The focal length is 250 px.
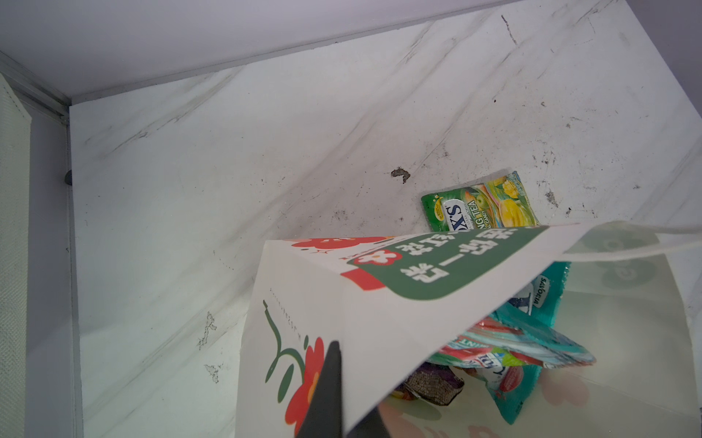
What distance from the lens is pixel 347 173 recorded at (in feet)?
1.369

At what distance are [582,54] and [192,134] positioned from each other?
752 millimetres

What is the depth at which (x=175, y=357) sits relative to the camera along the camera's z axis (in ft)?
1.148

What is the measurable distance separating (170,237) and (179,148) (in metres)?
0.142

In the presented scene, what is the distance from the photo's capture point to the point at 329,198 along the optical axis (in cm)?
40.7

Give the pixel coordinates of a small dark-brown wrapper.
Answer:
(432, 387)

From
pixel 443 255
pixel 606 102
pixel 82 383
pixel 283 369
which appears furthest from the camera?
pixel 606 102

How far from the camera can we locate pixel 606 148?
0.441 m

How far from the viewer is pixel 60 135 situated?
1.396 ft

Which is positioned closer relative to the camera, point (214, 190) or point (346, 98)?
point (214, 190)

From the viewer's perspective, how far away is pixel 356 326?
86mm

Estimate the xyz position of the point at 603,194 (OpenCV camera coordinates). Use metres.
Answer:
(0.442, -0.033, 0.420)

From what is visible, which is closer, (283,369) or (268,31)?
(283,369)

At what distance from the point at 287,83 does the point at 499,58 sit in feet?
1.340

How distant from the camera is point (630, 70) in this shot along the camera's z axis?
0.478 meters

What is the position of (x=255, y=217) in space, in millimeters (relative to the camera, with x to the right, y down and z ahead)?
(-143, 3, 397)

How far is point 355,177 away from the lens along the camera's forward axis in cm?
41.6

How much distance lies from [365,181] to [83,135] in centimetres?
48.6
